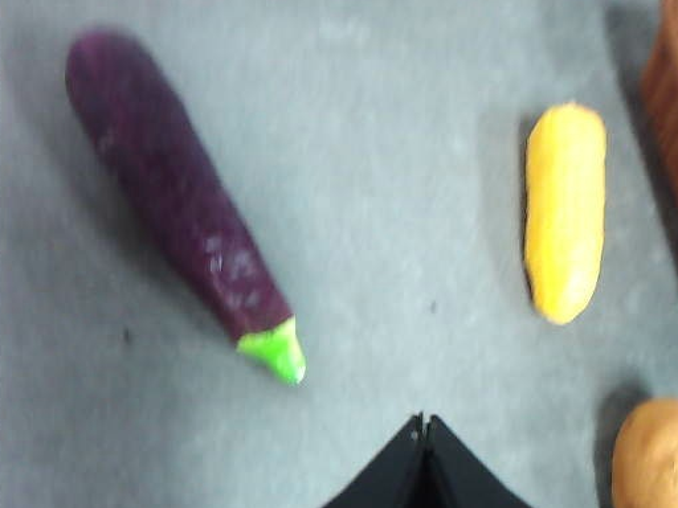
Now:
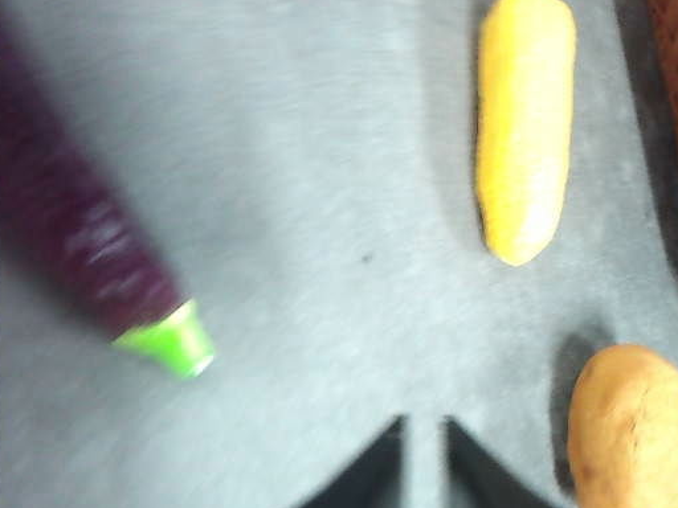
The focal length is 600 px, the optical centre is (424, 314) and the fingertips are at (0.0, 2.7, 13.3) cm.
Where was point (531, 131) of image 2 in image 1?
[571, 213]
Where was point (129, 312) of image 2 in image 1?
[252, 320]
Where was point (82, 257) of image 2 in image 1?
[223, 273]
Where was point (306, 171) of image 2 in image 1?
[386, 236]
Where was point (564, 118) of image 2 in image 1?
[598, 204]
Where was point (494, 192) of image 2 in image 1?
[541, 261]
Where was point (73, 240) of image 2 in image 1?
[217, 260]
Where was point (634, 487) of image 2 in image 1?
out of view
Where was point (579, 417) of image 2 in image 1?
[621, 460]
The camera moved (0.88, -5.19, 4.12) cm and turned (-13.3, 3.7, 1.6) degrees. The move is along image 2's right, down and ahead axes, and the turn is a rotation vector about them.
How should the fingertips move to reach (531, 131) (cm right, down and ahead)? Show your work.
In image 1: (571, 213)
Lens distortion: small
With the camera's turn undone = (571, 213) rotated by (13.3, -3.7, -1.6) degrees = (534, 60)
Shift in y = 60 - 131 = -71 px
Pixels from centre = 60 - 314 = -254 px
Depth = (focal length * move down - pixels from centre * move ahead) / shift = (600 * (-5.19) - (-254) * 4.12) / (-71) = (-3114 - (-1046.48)) / (-71) = -2067.52 / (-71) = 29.1 cm
Right of the camera = (x - centre x) * depth / focal length = (531 - 424) * 29.1 / 600 = 5.2 cm
Down from the camera = (y - centre y) * depth / focal length = (131 - 314) * 29.1 / 600 = -8.9 cm
From the fingertips = (right, down, depth) - fingertips = (5.2, -8.9, 29.1) - (0.0, 2.7, 13.3) = (5.2, -11.6, 15.8) cm
Between the fingers? no
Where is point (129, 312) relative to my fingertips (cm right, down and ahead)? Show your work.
In image 1: (252, 320)
Lens distortion: small
With the camera's turn undone = (252, 320) rotated by (13.3, -3.7, -1.6) degrees = (202, 183)
Shift in y = 183 - 312 = -129 px
Pixels from centre = 183 - 314 = -131 px
Depth = (focal length * move down - pixels from centre * move ahead) / shift = (600 * (-5.19) - (-131) * 4.12) / (-129) = (-3114 - (-539.72)) / (-129) = -2574.28 / (-129) = 20.0 cm
Right of the camera = (x - centre x) * depth / focal length = (129 - 424) * 20.0 / 600 = -9.8 cm
Down from the camera = (y - centre y) * depth / focal length = (312 - 314) * 20.0 / 600 = -0.1 cm
From the fingertips = (right, down, depth) - fingertips = (-9.8, -0.1, 20.0) - (0.0, 2.7, 13.3) = (-9.8, -2.8, 6.7) cm
Between the fingers? no
